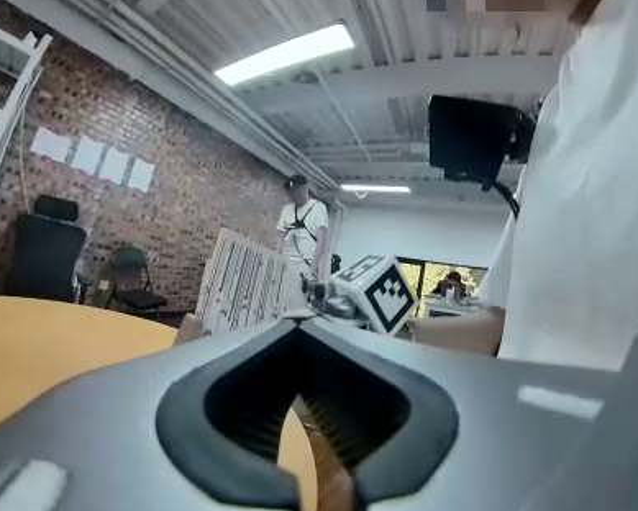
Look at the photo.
<question>How far is the point at (409, 135) to the point at (236, 130) (feet)?</question>
<answer>I'd say 8.4 ft.</answer>
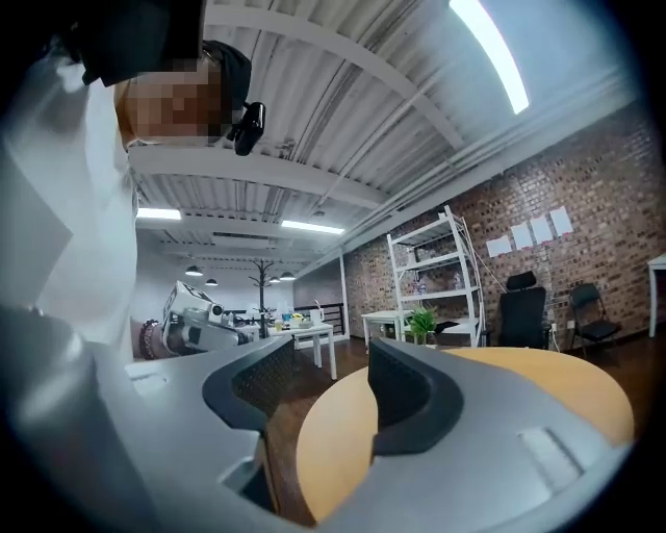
<question>How far is the point at (231, 263) to the point at (346, 370) (feet)?</question>
<answer>I'd say 18.1 ft.</answer>
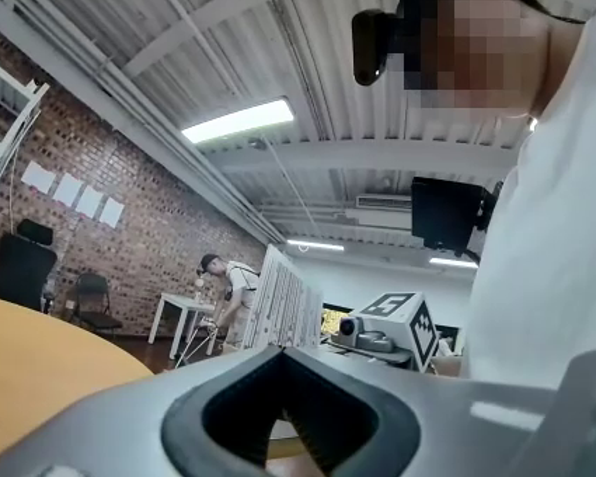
<question>How far is the point at (133, 140) to the point at (161, 90) (feet)?</question>
<answer>I'd say 2.4 ft.</answer>
